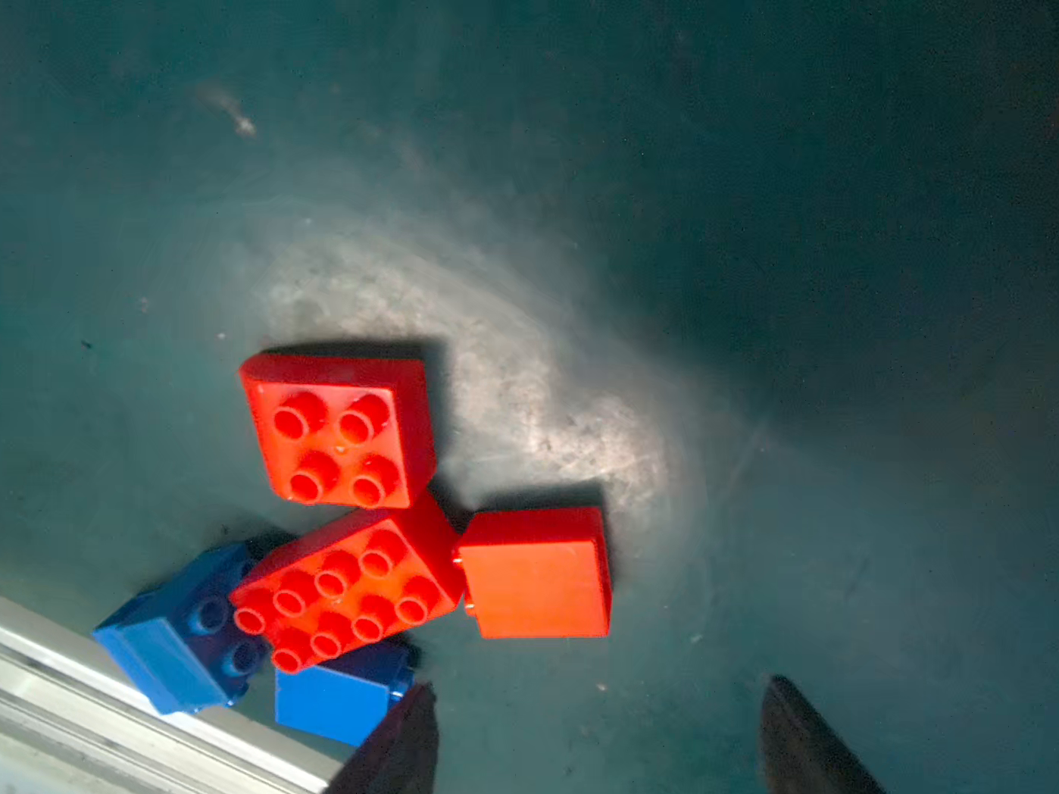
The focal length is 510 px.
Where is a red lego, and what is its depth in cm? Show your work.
Pixel: (344, 424)
Endpoints: (333, 503), (340, 358)
Apparent size = √((340 − 333)² + (503 − 358)²) = 145 px
Real size ≈ 3.5 cm
Depth = focal length × real size / apparent size = 510 × 3.5 / 145 = 12.3 cm
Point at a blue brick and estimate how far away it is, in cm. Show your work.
Pixel: (334, 698)
Endpoints: (277, 721), (413, 680)
Apparent size = √((413 − 277)² + (721 − 680)²) = 142 px
Real size ≈ 5.1 cm
Depth = focal length × real size / apparent size = 510 × 5.1 / 142 = 18.3 cm
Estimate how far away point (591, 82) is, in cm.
10.8
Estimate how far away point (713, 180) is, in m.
0.112
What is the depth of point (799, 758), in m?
0.079
